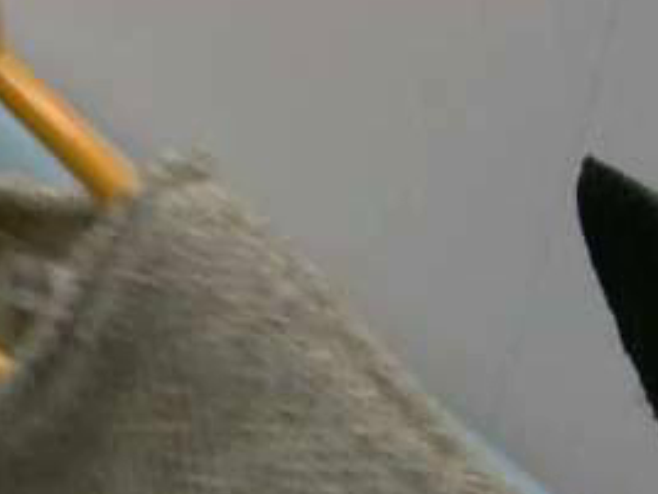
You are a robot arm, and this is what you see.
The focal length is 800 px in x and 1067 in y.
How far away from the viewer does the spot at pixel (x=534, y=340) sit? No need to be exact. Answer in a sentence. The spot at pixel (x=534, y=340) lies at roughly 27 in from the camera.
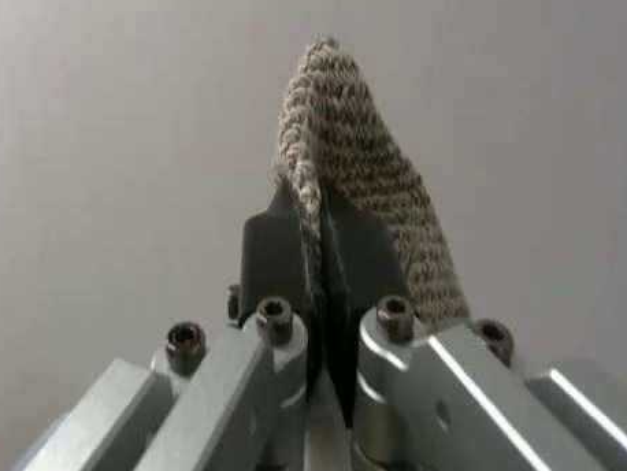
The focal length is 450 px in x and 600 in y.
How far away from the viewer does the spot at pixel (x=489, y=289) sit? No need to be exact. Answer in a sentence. The spot at pixel (x=489, y=289) lies at roughly 24 in from the camera.
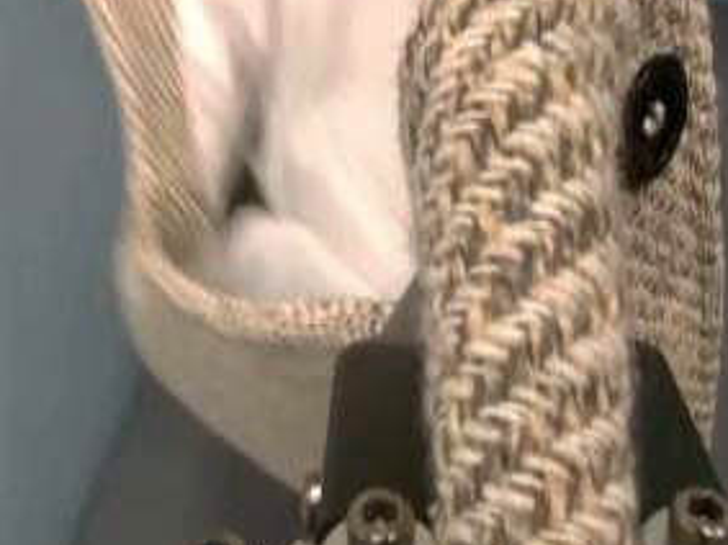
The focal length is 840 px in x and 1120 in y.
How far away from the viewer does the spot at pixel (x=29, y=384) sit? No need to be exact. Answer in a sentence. The spot at pixel (x=29, y=384) lies at roughly 24 in from the camera.
